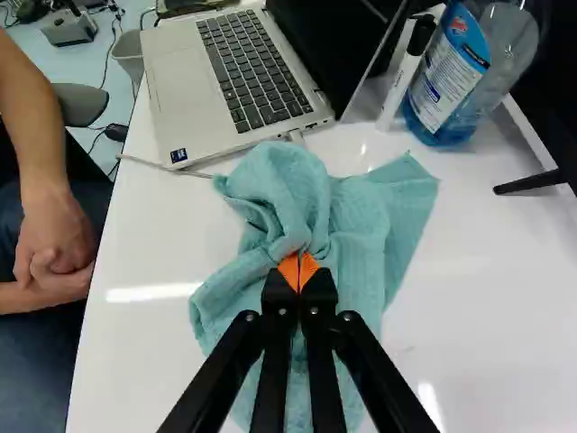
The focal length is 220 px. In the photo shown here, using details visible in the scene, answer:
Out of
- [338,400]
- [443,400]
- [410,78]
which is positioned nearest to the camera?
[338,400]

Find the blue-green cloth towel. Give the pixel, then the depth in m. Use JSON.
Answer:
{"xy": [365, 226], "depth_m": 0.198}

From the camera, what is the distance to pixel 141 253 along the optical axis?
0.220m

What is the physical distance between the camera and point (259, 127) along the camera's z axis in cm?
27.1

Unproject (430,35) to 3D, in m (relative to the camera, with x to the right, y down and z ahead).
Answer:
(0.121, -0.171, 0.189)

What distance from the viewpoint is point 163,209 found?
24.0 cm

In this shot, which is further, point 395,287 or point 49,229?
point 49,229

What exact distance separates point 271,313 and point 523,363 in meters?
0.235

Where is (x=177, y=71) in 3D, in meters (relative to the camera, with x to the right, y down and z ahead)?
(-0.175, -0.225, 0.313)

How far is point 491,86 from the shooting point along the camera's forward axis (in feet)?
0.654

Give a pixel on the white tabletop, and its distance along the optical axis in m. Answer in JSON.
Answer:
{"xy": [487, 316], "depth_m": 0.199}

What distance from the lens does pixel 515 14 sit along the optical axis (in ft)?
0.527

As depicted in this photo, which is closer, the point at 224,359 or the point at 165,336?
the point at 224,359

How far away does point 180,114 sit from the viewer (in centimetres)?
28.1

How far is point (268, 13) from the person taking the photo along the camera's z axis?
372mm

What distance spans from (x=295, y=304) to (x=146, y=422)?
0.552ft

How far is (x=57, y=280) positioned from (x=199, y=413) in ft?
1.397

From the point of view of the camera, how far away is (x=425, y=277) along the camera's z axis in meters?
0.213

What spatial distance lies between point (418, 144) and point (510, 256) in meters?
0.162

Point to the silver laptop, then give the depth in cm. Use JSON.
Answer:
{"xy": [181, 86], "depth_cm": 30.1}
